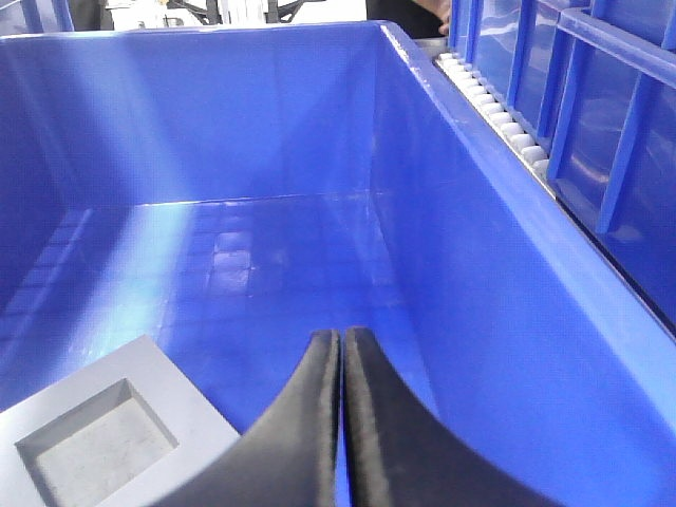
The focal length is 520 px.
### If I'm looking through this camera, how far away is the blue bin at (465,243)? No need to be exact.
10in

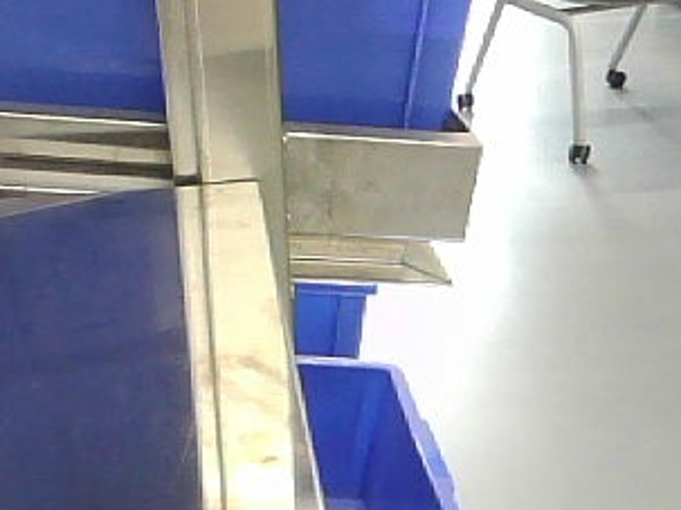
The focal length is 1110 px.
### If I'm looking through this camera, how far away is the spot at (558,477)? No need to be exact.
66in

